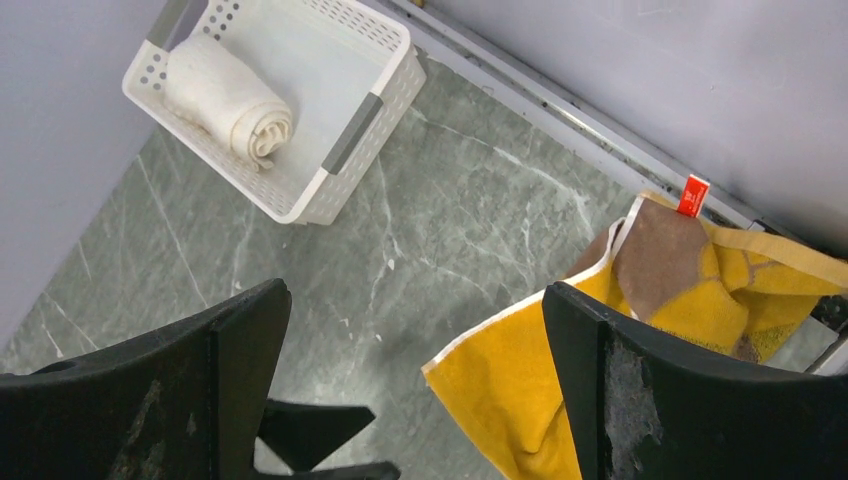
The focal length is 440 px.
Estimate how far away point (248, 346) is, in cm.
11.7
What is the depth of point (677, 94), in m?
0.32
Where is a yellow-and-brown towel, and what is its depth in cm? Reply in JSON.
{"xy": [725, 285], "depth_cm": 31.5}
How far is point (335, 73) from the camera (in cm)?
49.2
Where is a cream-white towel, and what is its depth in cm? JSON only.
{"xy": [219, 95], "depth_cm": 45.9}
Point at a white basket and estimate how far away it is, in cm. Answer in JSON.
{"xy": [328, 52], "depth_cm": 49.8}
